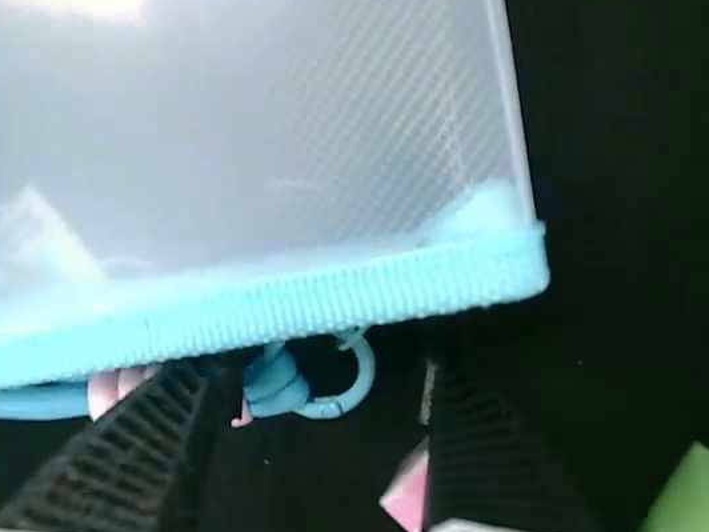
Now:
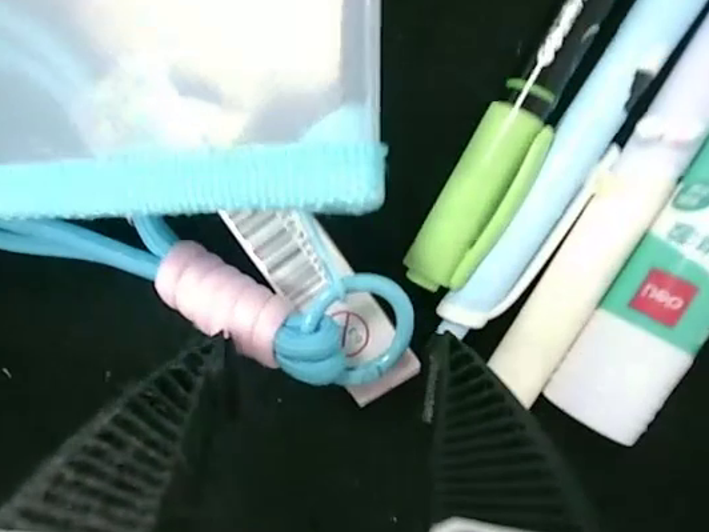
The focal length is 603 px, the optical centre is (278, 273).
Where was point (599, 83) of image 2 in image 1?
out of view
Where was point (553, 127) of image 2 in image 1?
out of view
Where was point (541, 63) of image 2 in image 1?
out of view
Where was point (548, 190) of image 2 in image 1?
out of view
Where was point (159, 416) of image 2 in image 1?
on the gripper
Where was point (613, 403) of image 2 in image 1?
out of view
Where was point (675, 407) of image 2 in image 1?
out of view
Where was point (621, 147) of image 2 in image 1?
out of view
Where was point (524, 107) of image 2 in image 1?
out of view
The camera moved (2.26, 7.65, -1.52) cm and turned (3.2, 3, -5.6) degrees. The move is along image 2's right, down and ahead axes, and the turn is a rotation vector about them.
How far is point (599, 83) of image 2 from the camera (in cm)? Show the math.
In image 1: out of view, so can't triangulate
Depth by eye ≈ 11.9 cm
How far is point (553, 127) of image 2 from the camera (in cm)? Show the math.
In image 1: out of view, so can't triangulate
Depth by eye ≈ 12.4 cm
